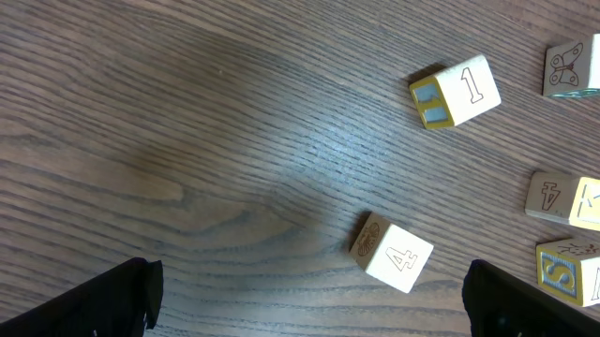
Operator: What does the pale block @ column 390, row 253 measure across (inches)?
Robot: 1.5
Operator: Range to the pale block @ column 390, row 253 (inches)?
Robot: 6.4
